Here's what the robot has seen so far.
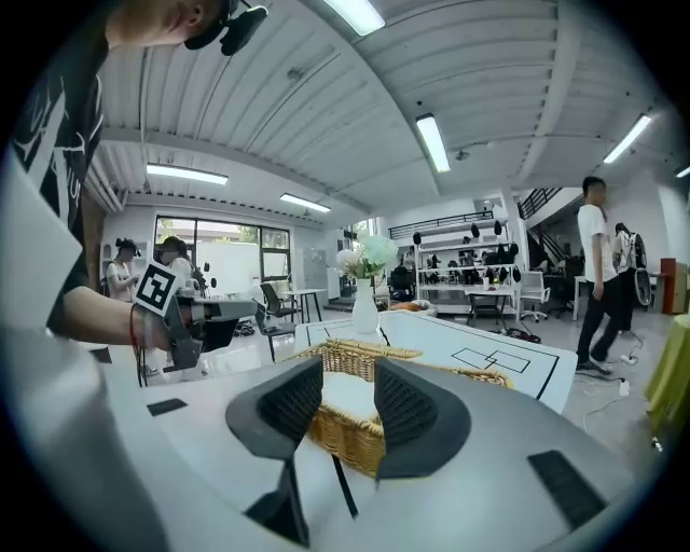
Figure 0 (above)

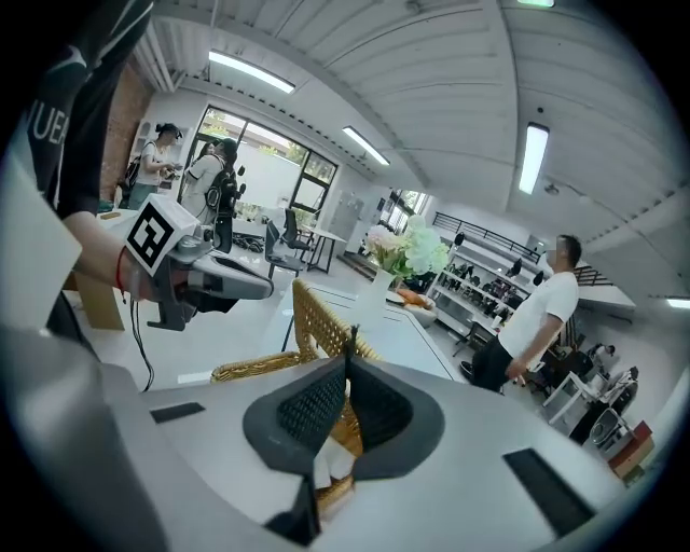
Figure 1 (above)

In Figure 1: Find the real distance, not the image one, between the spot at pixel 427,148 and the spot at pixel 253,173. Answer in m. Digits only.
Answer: 3.8
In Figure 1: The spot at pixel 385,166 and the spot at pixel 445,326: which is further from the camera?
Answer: spot at pixel 385,166
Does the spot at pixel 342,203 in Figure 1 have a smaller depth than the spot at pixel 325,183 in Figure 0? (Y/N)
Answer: N
